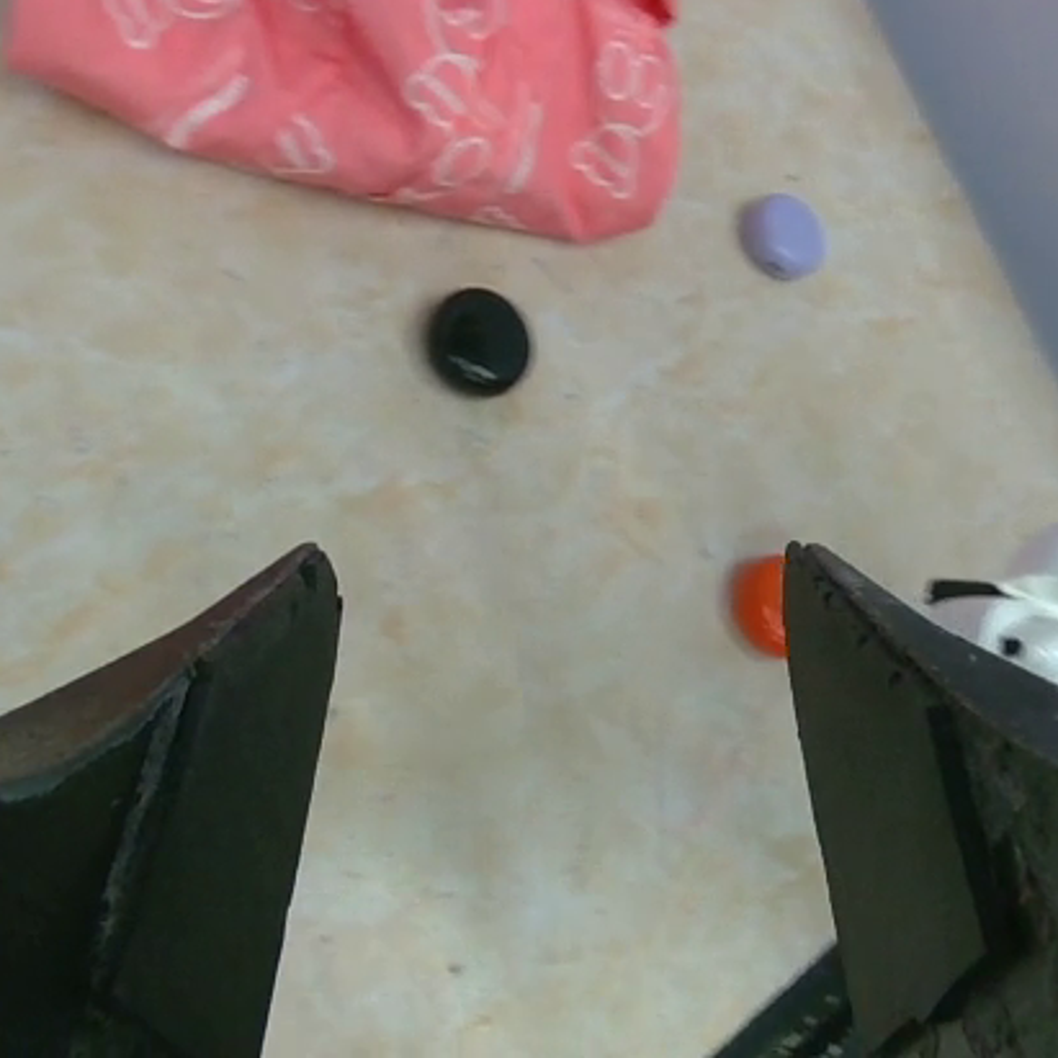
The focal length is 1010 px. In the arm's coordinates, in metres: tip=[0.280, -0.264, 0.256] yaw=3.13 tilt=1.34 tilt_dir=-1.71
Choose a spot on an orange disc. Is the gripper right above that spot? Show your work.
Orange disc: at (758, 583)
Spot straight below the gripper: (228, 757)
Error right in the picture: about 0.228 m
Error up in the picture: about 0.094 m
Picture right, in the arm's axes = (cos(yaw), sin(yaw)) = (cos(3.13), sin(3.13)) = (-1.000, 0.012)
Picture up, in the arm's axes = (-sin(yaw), cos(yaw)) = (-0.012, -1.000)
Move = error right * picture right + error up * picture up = 0.228 * (-1.000, 0.012) + 0.094 * (-0.012, -1.000) = (-0.229, -0.091) m
Target = tip + move = (0.280, -0.264) + (-0.229, -0.091) = (0.051, -0.355) m
Distance to move = sqrt((-0.229)^2 + (-0.091)^2) = 0.246 m
Lined up (within 0.02 m)? 0.246 >= 0.02, so no
